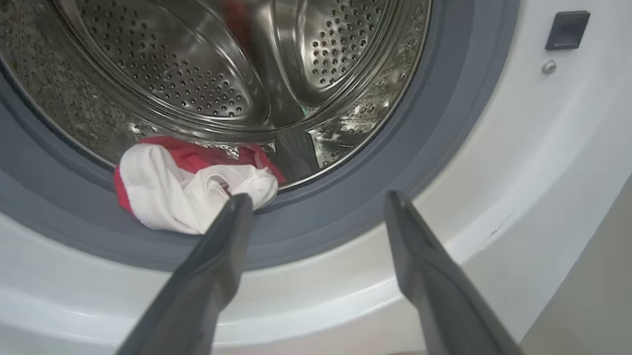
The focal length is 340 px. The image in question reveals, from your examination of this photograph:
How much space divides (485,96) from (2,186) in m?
0.300

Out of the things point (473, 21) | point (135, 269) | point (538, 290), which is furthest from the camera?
point (538, 290)

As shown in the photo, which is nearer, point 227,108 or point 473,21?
point 473,21

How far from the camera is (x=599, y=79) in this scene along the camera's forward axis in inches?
8.08

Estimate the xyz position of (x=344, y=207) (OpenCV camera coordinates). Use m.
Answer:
(0.022, 0.024, 0.271)

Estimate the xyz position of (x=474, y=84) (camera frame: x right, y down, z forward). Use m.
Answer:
(0.096, -0.056, 0.201)

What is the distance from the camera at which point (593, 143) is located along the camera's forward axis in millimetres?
227

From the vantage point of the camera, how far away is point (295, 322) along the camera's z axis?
323 millimetres

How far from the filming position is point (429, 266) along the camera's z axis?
0.231 feet

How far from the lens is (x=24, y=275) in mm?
243

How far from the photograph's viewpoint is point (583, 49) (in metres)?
0.199

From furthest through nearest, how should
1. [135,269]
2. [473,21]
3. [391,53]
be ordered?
[391,53] > [135,269] > [473,21]

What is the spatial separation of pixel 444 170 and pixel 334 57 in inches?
13.97

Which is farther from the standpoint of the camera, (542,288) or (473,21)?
(542,288)

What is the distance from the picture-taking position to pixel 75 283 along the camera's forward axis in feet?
0.844

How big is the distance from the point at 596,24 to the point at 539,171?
0.105 metres

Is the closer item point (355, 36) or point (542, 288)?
point (542, 288)

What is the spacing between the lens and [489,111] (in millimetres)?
221

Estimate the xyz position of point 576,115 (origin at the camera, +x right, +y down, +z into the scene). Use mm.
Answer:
(177, -41, 222)

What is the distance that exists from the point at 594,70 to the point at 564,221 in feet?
0.436

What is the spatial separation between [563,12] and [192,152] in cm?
29.5

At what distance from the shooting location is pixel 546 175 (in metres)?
0.246

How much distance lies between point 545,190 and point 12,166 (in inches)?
14.22
